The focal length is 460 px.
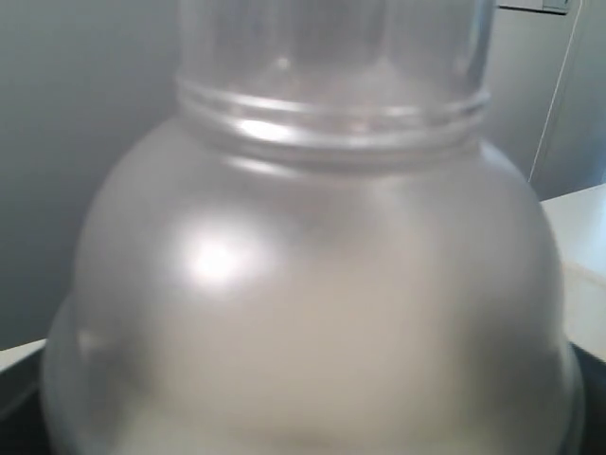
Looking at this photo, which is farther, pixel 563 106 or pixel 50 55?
pixel 563 106

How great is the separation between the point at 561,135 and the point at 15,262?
1.578 m

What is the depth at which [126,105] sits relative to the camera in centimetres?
75.6

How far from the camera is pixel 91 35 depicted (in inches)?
27.16

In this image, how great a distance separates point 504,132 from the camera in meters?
1.381

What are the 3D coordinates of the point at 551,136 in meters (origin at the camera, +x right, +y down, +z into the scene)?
(0.816, -0.229, 1.535)

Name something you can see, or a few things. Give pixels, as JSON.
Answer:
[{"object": "clear cap", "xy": [330, 47]}, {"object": "frosted dome", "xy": [313, 284]}]

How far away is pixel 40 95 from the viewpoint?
688 mm

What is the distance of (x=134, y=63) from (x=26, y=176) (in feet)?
0.787

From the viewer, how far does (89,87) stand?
0.717m

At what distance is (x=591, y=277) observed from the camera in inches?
28.96

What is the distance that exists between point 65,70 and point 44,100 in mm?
55

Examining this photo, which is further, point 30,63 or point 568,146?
point 568,146

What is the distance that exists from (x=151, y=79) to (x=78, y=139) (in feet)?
0.489

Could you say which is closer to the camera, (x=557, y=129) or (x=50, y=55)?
(x=50, y=55)

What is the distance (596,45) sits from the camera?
1449 millimetres

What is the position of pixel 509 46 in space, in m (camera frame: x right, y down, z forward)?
(0.550, -0.420, 1.241)

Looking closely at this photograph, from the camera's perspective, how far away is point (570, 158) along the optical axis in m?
1.653
